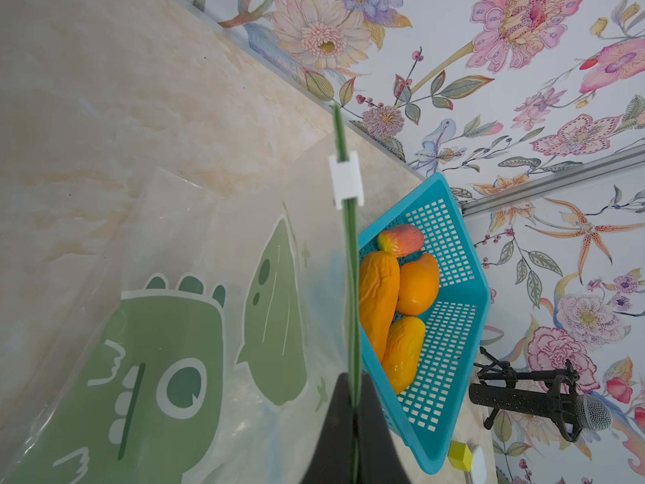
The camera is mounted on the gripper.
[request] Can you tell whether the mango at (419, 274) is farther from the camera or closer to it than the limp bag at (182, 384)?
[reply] farther
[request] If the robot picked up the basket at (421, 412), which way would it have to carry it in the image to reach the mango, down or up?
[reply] up
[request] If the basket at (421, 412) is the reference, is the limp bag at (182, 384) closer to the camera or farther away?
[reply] closer
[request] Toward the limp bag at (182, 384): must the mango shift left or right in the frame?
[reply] left
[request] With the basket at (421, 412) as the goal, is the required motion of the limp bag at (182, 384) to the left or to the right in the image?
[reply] right
